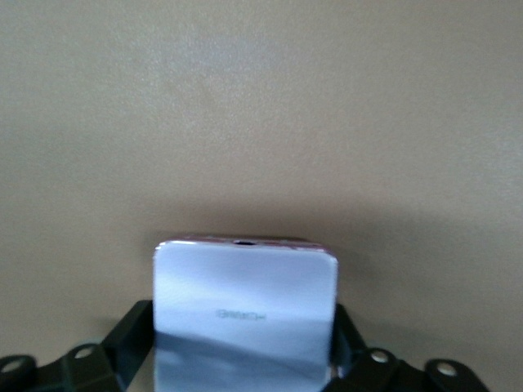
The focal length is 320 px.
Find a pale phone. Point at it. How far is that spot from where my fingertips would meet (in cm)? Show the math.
Where the fingertips would meet: pixel (242, 312), depth ≈ 16.4 cm
Pale phone: pixel (243, 305), depth ≈ 12.3 cm
Ahead = object depth − fingertip depth = 12.3 − 16.4 = -4.1 cm
Right of the fingertips ≈ 0.3 cm
Down from the fingertips ≈ -1.7 cm
Straight-line distance = √(ahead² + right² + down²) = √((-4.1)² + 0.3² + (-1.7)²) = 4.4 cm
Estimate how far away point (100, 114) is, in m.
0.136
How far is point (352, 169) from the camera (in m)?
0.137
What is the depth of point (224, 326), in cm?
12.4
